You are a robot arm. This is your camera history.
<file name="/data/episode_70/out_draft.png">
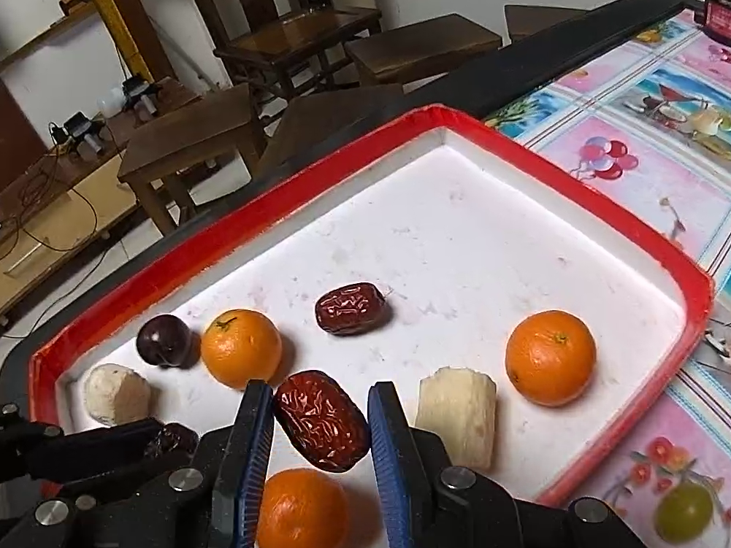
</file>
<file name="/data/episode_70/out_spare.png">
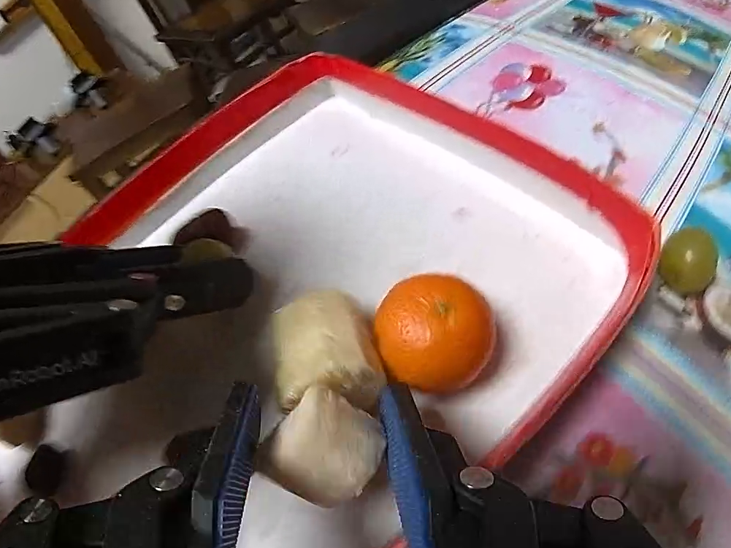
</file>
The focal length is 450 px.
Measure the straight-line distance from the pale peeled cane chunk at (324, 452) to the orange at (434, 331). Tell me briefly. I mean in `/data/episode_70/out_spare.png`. Roughly 45mm.
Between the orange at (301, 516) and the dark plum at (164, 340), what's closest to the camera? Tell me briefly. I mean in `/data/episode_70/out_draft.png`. Pretty sure it's the orange.
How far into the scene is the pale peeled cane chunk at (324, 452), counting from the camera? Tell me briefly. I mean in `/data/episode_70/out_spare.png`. 104mm or so.
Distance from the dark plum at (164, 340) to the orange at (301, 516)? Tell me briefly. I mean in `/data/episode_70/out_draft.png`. 117mm
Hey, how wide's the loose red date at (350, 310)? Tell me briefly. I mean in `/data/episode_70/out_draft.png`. About 23mm.
